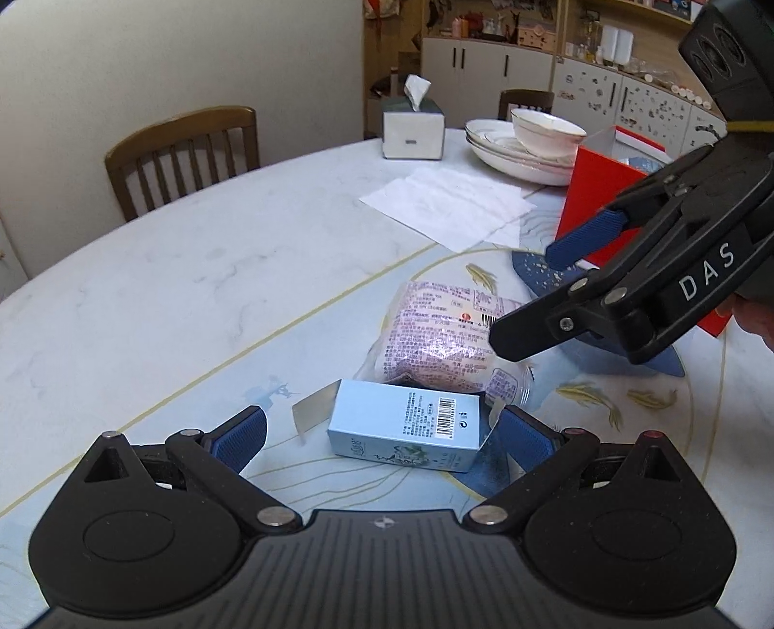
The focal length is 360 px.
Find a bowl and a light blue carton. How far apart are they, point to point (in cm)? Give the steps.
Bowl: at (528, 141), depth ~ 42.1 cm
Light blue carton: at (407, 426), depth ~ 15.9 cm
Offset across the image ~ 34.8 cm
Depth offset = 42.1 - 15.9 = 26.2 cm
Distance = sqrt(offset across the image**2 + depth offset**2) = sqrt(34.8**2 + 26.2**2) = 43.6 cm
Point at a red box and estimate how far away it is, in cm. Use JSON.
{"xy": [600, 194], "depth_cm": 27.0}
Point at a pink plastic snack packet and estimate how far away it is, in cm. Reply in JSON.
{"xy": [436, 339], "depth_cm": 18.5}
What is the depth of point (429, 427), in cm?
15.9
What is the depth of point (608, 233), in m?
0.171
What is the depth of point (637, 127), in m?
1.344
